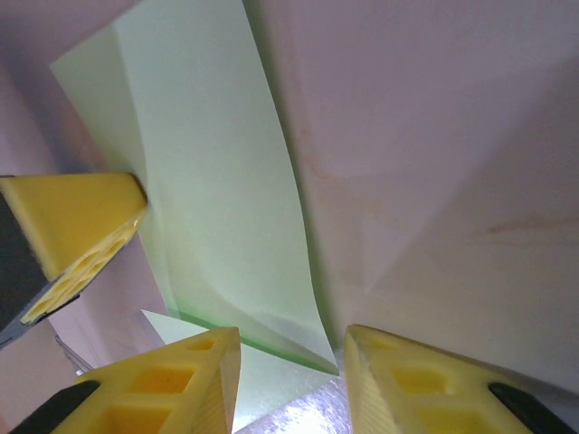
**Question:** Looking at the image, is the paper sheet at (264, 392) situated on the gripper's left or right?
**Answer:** Left.

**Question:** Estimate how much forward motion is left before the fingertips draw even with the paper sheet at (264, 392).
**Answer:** ~0.028 meters.

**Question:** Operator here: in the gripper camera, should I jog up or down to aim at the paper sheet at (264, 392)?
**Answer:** Down.

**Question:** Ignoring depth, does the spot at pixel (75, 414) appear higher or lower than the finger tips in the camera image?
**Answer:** Lower.

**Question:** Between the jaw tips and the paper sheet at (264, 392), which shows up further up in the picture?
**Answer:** The jaw tips.

